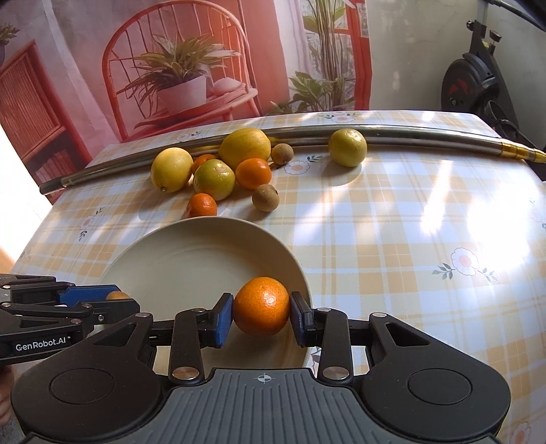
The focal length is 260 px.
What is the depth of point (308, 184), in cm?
27.8
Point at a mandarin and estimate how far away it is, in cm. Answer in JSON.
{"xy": [260, 310], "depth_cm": 12.8}
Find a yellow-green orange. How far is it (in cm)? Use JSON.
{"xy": [245, 144], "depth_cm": 28.2}
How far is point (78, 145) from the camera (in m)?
0.535
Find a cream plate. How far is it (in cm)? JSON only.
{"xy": [181, 267], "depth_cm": 22.6}
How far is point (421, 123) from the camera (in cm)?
33.8
